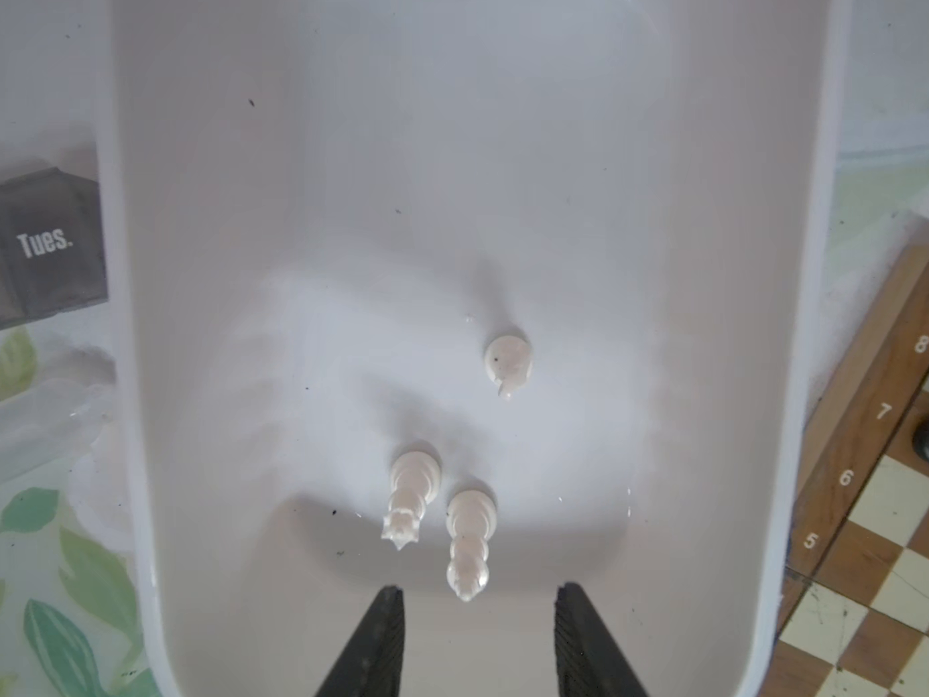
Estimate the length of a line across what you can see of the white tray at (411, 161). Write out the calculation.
Physical size ~ 16.3 cm
Opposite edges: (120, 371), (806, 371)
Size in pixels = 806 - 120 = 686 px
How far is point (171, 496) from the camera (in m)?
0.118
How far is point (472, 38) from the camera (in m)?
0.154
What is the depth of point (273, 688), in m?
0.136
